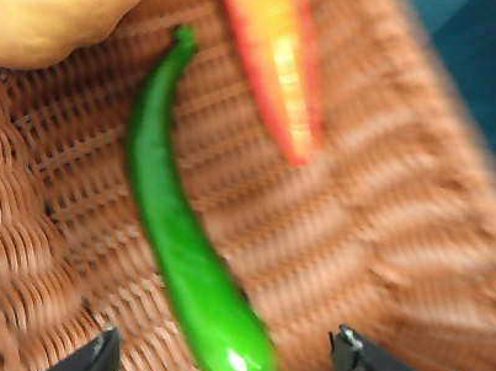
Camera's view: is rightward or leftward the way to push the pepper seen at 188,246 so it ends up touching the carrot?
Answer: Rightward
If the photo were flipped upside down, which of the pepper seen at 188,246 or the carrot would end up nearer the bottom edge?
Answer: The carrot
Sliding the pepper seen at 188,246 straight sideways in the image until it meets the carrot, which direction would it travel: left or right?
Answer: Right
